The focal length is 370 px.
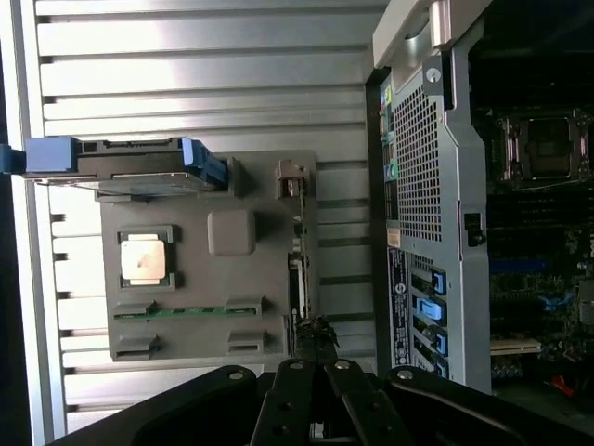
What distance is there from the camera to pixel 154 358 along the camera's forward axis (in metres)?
0.371

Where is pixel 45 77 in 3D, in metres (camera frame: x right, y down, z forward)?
(-0.256, -0.153, 0.369)

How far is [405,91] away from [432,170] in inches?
3.25

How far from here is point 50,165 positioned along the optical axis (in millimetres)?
213

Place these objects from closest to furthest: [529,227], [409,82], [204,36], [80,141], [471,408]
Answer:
[471,408]
[80,141]
[409,82]
[529,227]
[204,36]

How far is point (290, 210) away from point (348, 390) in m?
0.287

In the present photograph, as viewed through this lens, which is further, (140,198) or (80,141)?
(140,198)

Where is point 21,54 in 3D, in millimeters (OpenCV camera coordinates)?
(-279, -176, 368)

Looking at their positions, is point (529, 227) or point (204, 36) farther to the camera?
point (204, 36)

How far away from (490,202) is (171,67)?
350 millimetres

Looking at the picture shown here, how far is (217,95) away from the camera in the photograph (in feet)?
1.224

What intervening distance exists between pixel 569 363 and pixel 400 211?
24.1cm

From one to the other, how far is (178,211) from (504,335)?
1.166 ft

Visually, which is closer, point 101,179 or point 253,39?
point 101,179

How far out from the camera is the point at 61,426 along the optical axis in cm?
38.2

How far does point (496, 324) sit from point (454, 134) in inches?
9.56

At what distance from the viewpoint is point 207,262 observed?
372mm

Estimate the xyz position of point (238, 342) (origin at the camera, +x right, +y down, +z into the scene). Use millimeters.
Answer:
(-55, 111, 353)

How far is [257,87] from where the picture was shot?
0.374 meters

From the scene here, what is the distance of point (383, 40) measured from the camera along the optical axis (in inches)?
11.39

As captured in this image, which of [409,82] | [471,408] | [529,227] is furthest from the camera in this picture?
[529,227]

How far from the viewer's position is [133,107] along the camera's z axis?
372 millimetres

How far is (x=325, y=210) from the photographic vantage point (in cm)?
38.0
